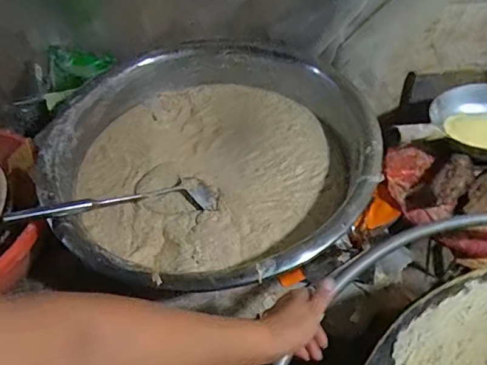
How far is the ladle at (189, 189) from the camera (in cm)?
76.1
